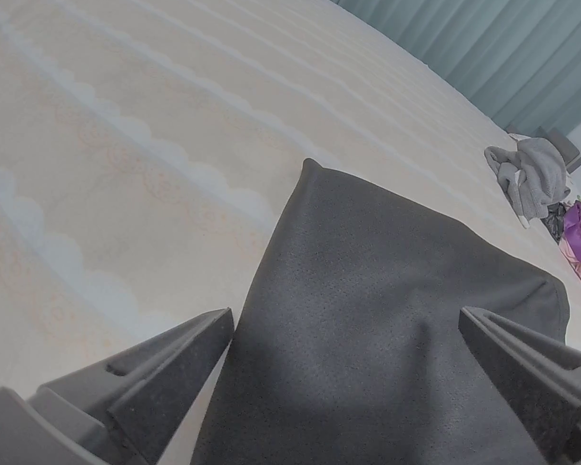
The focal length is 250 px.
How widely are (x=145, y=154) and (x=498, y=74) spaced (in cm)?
166.2

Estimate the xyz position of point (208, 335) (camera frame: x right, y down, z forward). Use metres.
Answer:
(-0.029, 0.036, 0.084)

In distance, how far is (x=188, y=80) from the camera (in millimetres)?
172

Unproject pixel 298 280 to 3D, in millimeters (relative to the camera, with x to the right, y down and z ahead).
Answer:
(3, 22, 115)

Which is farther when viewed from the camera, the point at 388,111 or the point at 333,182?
the point at 388,111

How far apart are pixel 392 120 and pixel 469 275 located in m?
0.228

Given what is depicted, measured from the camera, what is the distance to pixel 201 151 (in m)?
0.145

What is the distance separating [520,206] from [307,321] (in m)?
0.417

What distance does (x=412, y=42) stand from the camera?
3.252 feet

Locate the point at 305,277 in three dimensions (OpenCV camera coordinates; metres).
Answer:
(0.006, 0.021, 0.116)

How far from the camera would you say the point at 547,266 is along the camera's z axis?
0.262 m

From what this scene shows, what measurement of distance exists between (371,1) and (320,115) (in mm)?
1372

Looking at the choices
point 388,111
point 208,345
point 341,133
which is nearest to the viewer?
point 208,345

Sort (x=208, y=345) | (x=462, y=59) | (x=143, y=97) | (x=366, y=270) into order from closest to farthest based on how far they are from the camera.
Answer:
1. (x=208, y=345)
2. (x=366, y=270)
3. (x=143, y=97)
4. (x=462, y=59)

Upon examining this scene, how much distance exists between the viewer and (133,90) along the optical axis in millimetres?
147

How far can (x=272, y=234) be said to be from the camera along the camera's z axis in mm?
132

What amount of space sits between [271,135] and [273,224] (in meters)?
0.076

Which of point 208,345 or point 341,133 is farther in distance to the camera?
point 341,133

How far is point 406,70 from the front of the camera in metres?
0.527

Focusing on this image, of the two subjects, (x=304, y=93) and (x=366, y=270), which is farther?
(x=304, y=93)

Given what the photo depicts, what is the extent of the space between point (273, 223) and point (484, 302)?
0.498ft

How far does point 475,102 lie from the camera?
41.92 inches

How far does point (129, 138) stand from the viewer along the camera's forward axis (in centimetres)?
12.9
